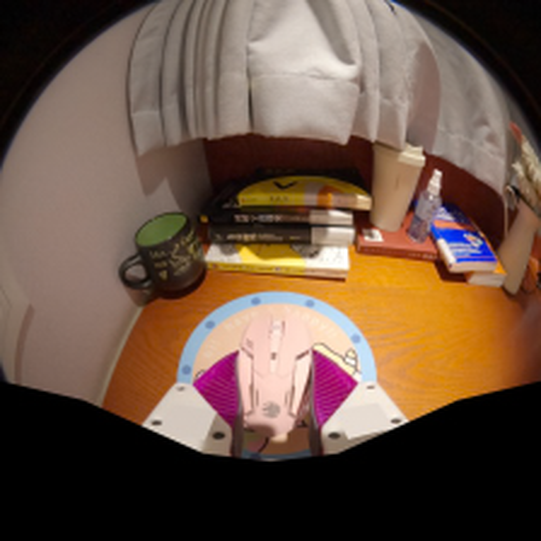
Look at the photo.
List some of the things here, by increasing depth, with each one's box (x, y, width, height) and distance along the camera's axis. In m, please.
- black mug: [118, 213, 87, 79], 0.233 m
- round blue mouse pad: [176, 292, 201, 167], 0.243 m
- clear spray bottle: [408, 169, 34, 73], 0.251 m
- beige cup: [370, 142, 55, 90], 0.260 m
- book: [205, 244, 145, 34], 0.286 m
- book: [203, 169, 169, 48], 0.300 m
- book: [208, 222, 147, 24], 0.303 m
- book: [200, 205, 153, 22], 0.307 m
- book: [355, 210, 85, 51], 0.315 m

